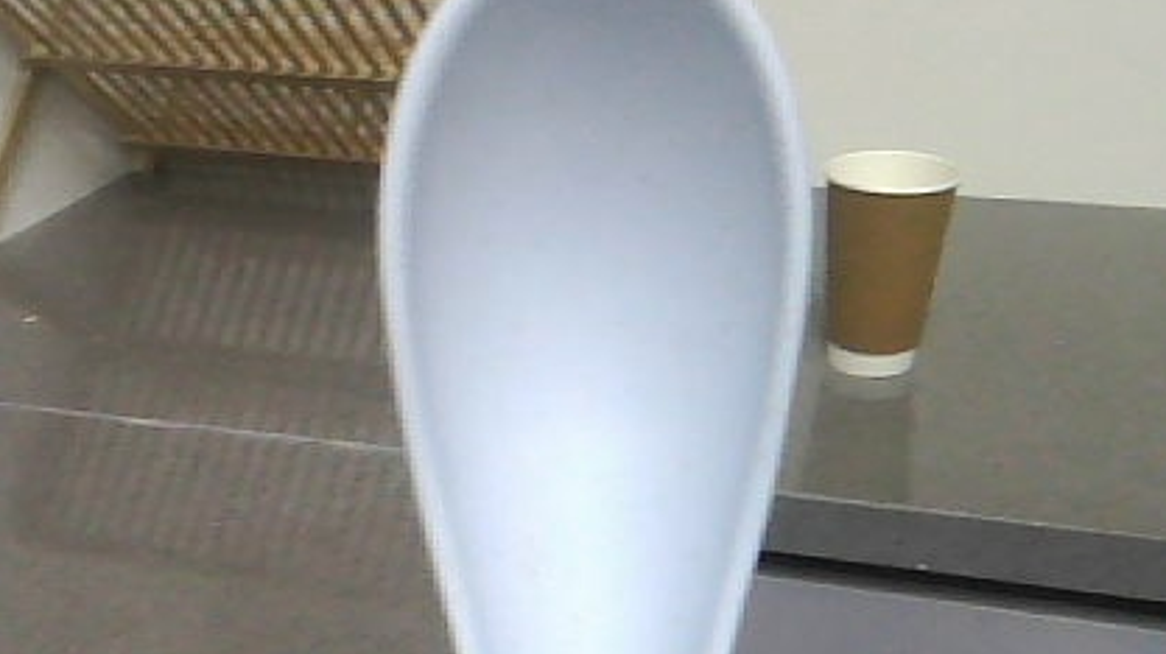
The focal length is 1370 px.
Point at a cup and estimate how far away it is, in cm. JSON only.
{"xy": [887, 197], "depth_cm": 84.2}
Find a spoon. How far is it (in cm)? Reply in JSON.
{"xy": [596, 188], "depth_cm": 12.4}
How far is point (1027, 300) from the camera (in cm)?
103.3
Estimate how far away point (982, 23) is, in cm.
117.4
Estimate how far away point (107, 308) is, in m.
1.062
